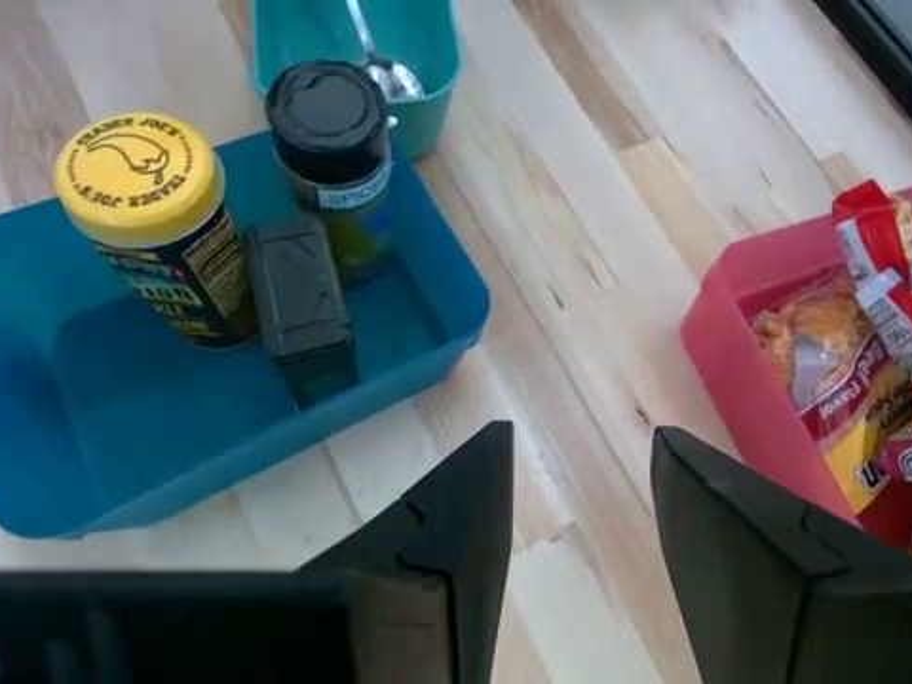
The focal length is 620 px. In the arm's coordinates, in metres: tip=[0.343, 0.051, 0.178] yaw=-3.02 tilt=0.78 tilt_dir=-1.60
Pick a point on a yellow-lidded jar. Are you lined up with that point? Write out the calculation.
Yellow-lidded jar: at (137, 168)
Where the gripper would land if lowered straight down: (488, 548)
Error right in the image ~ -0.129 m
Error up in the image ~ 0.104 m
Image right, in the arm's axes = (cos(yaw), sin(yaw)) = (cos(-3.02), sin(-3.02)) = (-0.993, -0.121)
Image up, in the arm's axes = (-sin(yaw), cos(yaw)) = (0.121, -0.993)
Move = error right * image right + error up * image up = -0.129 * (-0.993, -0.121) + 0.104 * (0.121, -0.993) = (0.141, -0.088) m
Target = tip + move = (0.343, 0.051) + (0.141, -0.088) = (0.484, -0.037) m
Length of the move = sqrt(0.141**2 + (-0.088)**2) = 0.166 m
Lined up (within 0.02 m)? 0.166 >= 0.02, so no
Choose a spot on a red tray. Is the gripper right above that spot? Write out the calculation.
Red tray: at (776, 263)
Where the gripper would land if lowered straight down: (488, 548)
Error right in the image ~ 0.134 m
Error up in the image ~ 0.132 m
Image right, in the arm's axes = (cos(yaw), sin(yaw)) = (cos(-3.02), sin(-3.02)) = (-0.993, -0.121)
Image up, in the arm's axes = (-sin(yaw), cos(yaw)) = (0.121, -0.993)
Move = error right * image right + error up * image up = 0.134 * (-0.993, -0.121) + 0.132 * (0.121, -0.993) = (-0.117, -0.147) m
Target = tip + move = (0.343, 0.051) + (-0.117, -0.147) = (0.226, -0.096) m
Length of the move = sqrt((-0.117)**2 + (-0.147)**2) = 0.188 m
Lined up (within 0.02 m)? 0.188 >= 0.02, so no
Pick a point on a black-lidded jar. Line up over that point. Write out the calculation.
Black-lidded jar: at (327, 111)
Where the gripper would land if lowered straight down: (488, 548)
Error right in the image ~ -0.075 m
Error up in the image ~ 0.143 m
Image right, in the arm's axes = (cos(yaw), sin(yaw)) = (cos(-3.02), sin(-3.02)) = (-0.993, -0.121)
Image up, in the arm's axes = (-sin(yaw), cos(yaw)) = (0.121, -0.993)
Move = error right * image right + error up * image up = -0.075 * (-0.993, -0.121) + 0.143 * (0.121, -0.993) = (0.092, -0.133) m
Target = tip + move = (0.343, 0.051) + (0.092, -0.133) = (0.435, -0.082) m
Length of the move = sqrt(0.092**2 + (-0.133)**2) = 0.162 m
Lined up before the move (within 0.02 m)? 0.162 >= 0.02, so no
